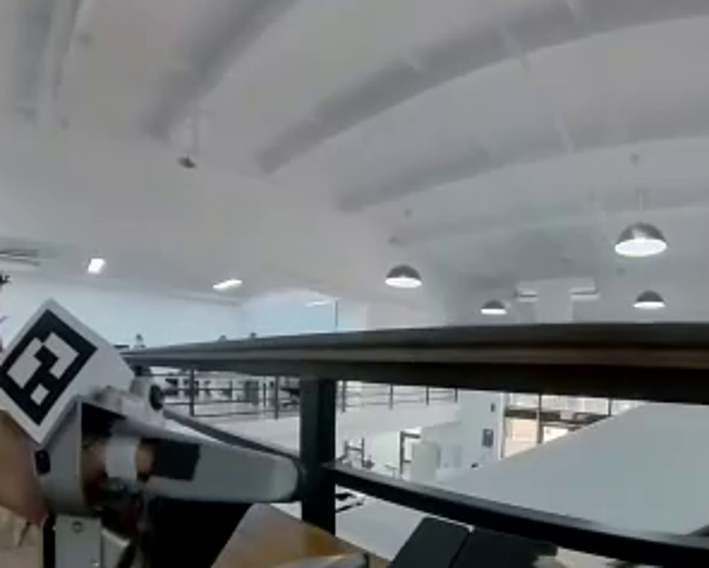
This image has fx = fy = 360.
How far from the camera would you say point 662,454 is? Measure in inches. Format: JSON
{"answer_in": 45.8}

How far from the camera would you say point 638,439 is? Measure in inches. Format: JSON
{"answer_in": 50.0}

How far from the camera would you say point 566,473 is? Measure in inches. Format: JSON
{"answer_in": 56.3}

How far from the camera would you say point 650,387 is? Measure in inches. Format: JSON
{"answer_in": 10.7}

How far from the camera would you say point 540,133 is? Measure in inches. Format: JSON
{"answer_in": 161.4}

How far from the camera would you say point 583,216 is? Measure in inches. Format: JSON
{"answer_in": 207.5}

